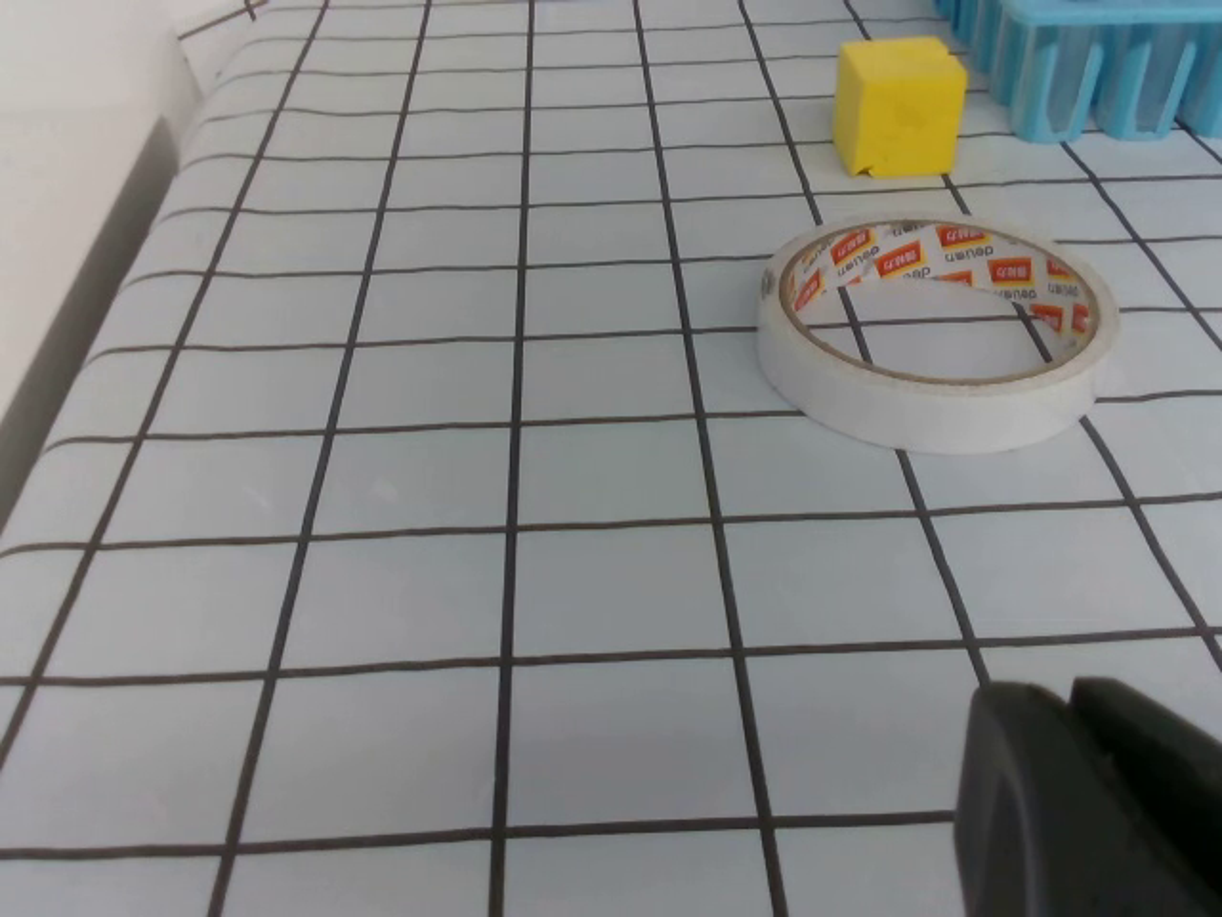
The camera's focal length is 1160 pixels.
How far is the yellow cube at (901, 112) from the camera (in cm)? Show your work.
Real span ≈ 4.8 cm
Edge pixels: (901, 39), (901, 174)
Span in pixels = 174 - 39 = 135 px
Depth = focal length * real span / span in pixels = 1160 * 4.8 / 135 = 41.2 cm
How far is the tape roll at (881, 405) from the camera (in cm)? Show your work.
Real span ≈ 9.1 cm
Edge pixels: (758, 317), (1110, 350)
Span in pixels = sqrt((1110 - 758)^2 + (350 - 317)^2) = 354 px
Depth = focal length * real span / span in pixels = 1160 * 9.1 / 354 = 29.8 cm
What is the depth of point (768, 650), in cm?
25.1
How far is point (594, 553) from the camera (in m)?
0.275
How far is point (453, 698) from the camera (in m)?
0.242
